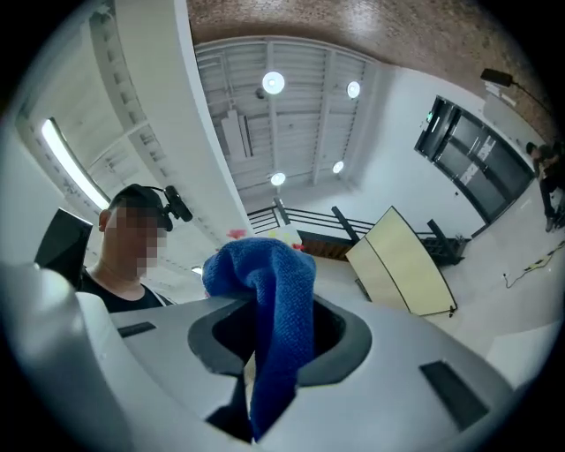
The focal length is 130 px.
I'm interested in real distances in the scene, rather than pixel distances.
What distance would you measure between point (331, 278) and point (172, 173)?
15.657 feet

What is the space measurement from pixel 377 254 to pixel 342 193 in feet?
15.04

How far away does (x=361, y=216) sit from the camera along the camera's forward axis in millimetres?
5293

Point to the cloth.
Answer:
(269, 317)

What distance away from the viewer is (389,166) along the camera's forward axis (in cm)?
402.7

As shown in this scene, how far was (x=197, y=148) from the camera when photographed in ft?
3.17

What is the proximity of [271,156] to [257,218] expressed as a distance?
8.577 ft

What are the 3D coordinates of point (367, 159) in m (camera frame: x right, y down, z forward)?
(3.686, -2.778, 4.861)

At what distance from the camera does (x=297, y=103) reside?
11.878 feet

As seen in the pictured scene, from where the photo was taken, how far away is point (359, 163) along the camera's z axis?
17.632 feet

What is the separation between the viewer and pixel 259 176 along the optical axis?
552.7cm

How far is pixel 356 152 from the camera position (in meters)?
5.26

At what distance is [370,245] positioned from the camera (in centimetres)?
230.9

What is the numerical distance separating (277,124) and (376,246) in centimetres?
474.3

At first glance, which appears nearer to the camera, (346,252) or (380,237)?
(380,237)

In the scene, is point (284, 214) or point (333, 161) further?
point (333, 161)

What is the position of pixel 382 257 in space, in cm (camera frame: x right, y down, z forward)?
(182.4, 61.5, 205.3)
